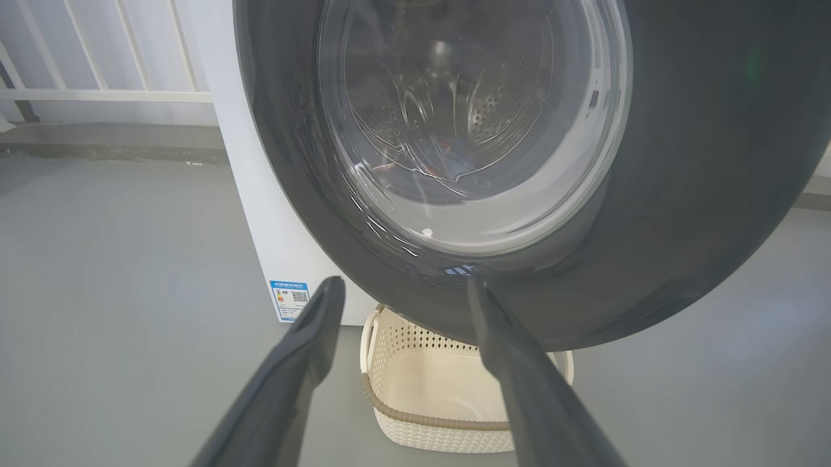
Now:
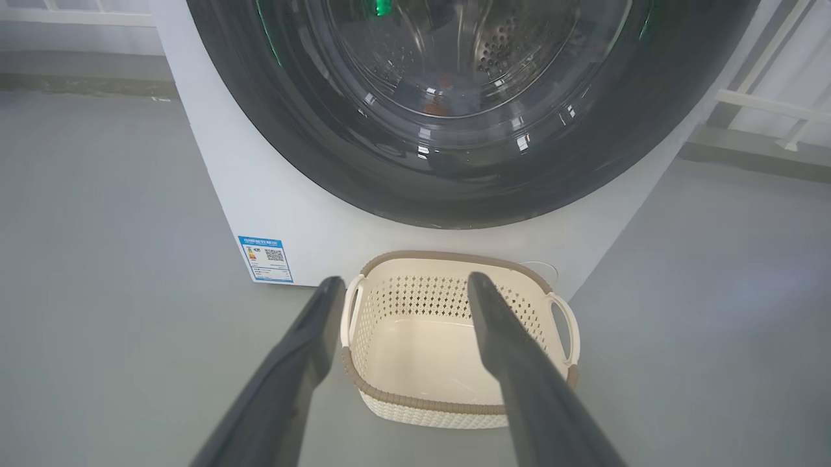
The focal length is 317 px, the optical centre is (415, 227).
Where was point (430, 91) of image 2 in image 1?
[430, 153]
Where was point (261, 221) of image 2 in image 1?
[290, 267]
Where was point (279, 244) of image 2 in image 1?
[304, 286]
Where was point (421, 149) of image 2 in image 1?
[423, 204]
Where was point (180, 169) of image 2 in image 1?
[212, 224]
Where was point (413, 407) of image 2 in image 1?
[425, 423]
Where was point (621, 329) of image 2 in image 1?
[621, 356]
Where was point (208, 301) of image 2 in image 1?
[239, 341]
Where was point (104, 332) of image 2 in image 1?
[148, 371]
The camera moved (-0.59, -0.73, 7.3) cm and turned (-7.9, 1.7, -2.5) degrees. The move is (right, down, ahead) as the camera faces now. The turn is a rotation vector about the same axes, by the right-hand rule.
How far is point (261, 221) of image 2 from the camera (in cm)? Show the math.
Same point in image 1: (290, 267)
Lens distortion: small
With the camera's turn undone = (290, 267) rotated by (7.9, -1.7, 2.5) degrees = (279, 218)
Disparity in x = 279 - 261 = 18 px
Pixels from centre = 279 - 415 = -136 px
Depth = (focal length * move right - pixels from centre * move ahead) / disparity = (317 * (-0.59) - (-136) * 7.3) / 18 = (-187.03 - (-992.8)) / 18 = 805.77 / 18 = 44.8 cm
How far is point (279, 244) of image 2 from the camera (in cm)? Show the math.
Same point in image 1: (304, 286)
Lens distortion: small
With the camera's turn undone = (304, 286) rotated by (7.9, -1.7, 2.5) degrees = (294, 237)
Disparity in x = 294 - 279 = 15 px
Pixels from centre = 294 - 415 = -121 px
Depth = (focal length * move right - pixels from centre * move ahead) / disparity = (317 * (-0.59) - (-121) * 7.3) / 15 = (-187.03 - (-883.3)) / 15 = 696.27 / 15 = 46.4 cm
